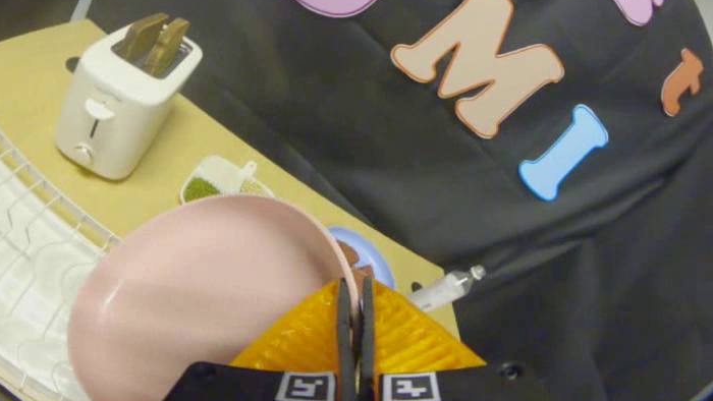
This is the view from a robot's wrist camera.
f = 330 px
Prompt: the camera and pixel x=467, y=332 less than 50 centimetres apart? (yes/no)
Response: no

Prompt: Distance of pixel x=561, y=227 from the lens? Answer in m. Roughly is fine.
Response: roughly 0.89 metres

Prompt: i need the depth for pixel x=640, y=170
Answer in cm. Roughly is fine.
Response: roughly 76 centimetres

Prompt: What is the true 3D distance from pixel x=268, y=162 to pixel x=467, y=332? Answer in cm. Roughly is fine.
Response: roughly 99 centimetres

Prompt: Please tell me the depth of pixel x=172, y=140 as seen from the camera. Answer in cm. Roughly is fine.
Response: roughly 51 centimetres

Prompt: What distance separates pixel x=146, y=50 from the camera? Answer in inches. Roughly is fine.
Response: roughly 13 inches

